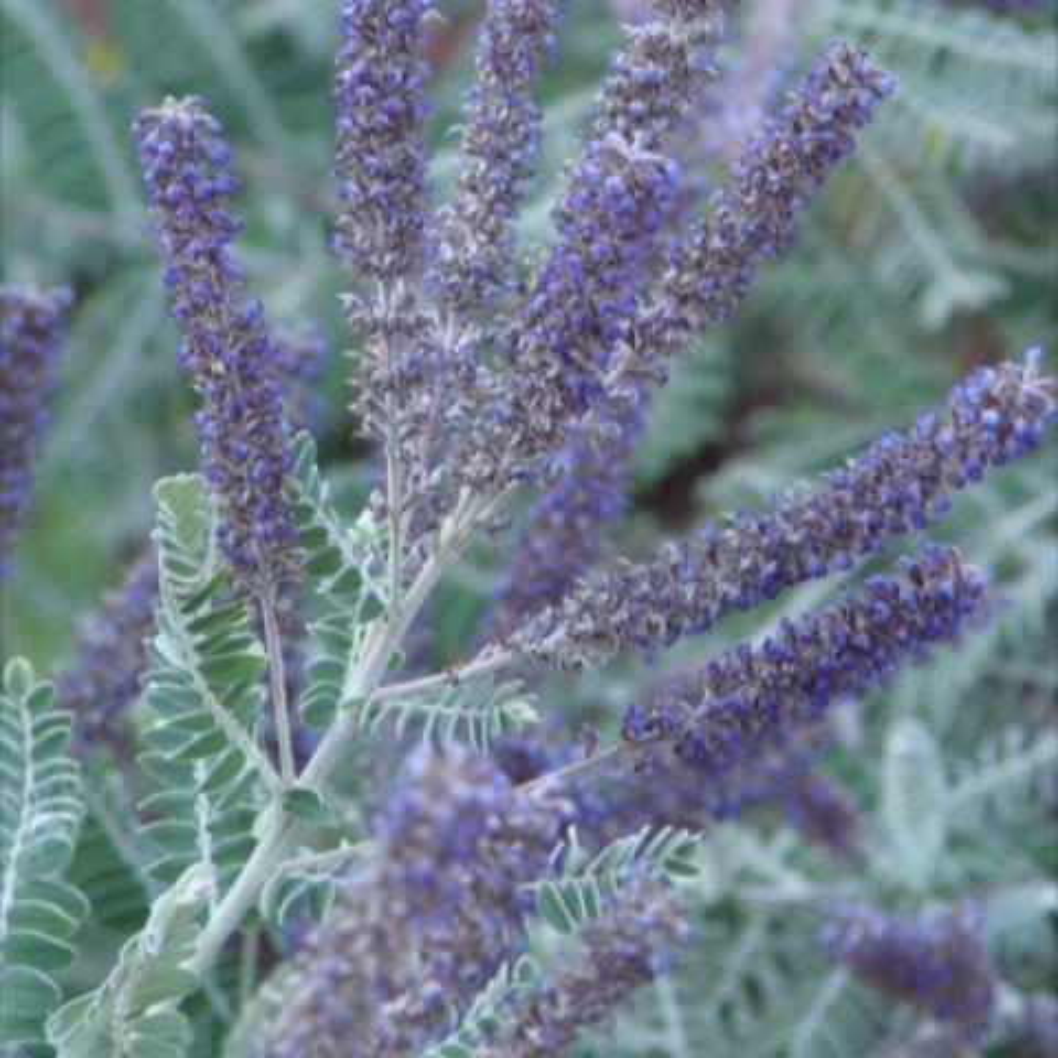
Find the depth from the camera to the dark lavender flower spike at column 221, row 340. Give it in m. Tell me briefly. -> 0.526 meters, roughly.
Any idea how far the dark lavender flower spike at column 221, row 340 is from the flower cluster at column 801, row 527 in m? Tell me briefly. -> Just about 0.099 meters.
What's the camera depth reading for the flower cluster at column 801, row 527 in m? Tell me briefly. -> Maybe 0.529 meters.
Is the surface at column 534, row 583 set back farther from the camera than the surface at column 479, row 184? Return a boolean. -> true
